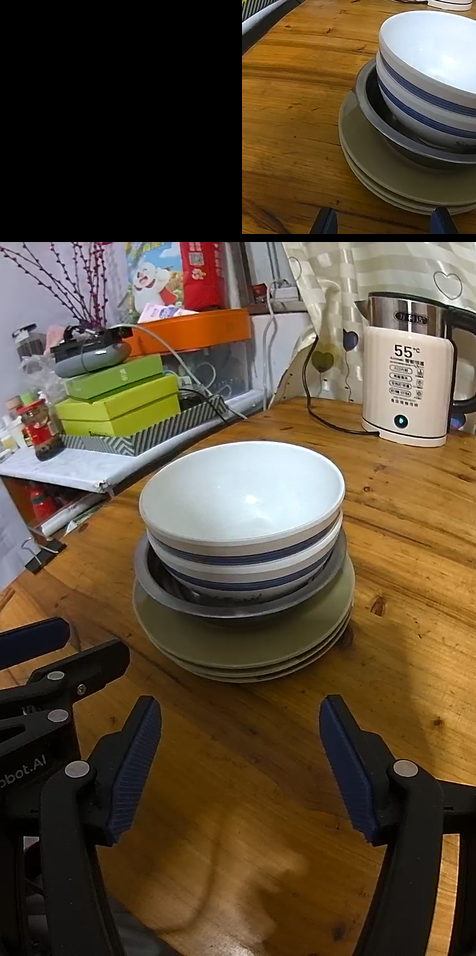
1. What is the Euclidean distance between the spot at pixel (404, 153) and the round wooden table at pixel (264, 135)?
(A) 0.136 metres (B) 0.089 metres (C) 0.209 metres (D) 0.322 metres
(A)
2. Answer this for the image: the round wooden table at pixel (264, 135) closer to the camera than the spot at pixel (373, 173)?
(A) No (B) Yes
(A)
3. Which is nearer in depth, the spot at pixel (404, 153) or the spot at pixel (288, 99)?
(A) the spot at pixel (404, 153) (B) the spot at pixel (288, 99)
(A)
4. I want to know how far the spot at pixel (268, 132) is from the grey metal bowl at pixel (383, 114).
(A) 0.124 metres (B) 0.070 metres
(A)
